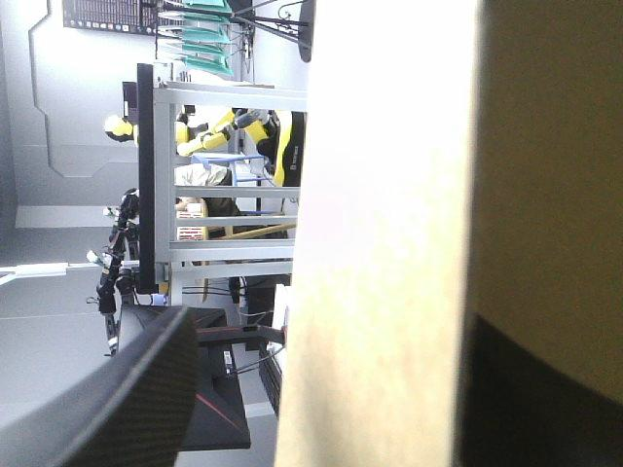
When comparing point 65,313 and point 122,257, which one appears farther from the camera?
point 65,313

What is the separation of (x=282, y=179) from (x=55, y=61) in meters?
2.689

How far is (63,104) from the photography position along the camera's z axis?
4.593 metres

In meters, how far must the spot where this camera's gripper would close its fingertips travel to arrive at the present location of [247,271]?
2.067

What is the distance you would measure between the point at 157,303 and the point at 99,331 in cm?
172.3

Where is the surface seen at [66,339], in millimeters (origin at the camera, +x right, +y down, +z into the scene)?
(-1667, 902, 3373)

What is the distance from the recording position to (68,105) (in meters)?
4.605

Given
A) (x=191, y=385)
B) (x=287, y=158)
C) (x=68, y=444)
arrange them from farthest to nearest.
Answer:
(x=287, y=158) → (x=191, y=385) → (x=68, y=444)

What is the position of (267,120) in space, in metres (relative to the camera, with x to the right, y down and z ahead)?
(-0.282, -0.633, 3.400)

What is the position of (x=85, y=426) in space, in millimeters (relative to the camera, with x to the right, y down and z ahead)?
(-31, 30, 67)

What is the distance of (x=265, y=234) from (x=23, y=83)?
3.112 metres

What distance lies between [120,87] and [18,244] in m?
1.788

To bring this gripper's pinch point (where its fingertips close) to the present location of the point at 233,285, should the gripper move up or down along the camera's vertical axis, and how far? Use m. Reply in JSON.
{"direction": "down", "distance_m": 0.354}

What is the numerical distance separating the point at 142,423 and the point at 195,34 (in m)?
4.025

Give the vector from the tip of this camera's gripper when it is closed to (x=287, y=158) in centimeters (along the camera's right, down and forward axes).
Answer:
(-13.4, -38.1, 313.7)

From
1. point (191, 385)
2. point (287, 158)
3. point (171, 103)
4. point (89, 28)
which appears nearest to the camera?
point (191, 385)

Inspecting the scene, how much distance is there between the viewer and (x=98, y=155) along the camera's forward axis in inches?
189.60

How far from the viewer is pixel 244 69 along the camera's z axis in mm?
4548

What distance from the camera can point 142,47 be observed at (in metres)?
4.596

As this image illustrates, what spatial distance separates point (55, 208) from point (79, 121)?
0.939 m

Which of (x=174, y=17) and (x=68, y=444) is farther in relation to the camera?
(x=174, y=17)

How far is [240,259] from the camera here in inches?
84.77

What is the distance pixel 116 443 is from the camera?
2.79 inches

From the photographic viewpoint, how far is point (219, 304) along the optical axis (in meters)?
2.401

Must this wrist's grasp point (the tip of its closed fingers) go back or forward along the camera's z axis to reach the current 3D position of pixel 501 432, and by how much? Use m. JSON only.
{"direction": "back", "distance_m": 0.042}

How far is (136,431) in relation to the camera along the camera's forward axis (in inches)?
3.13
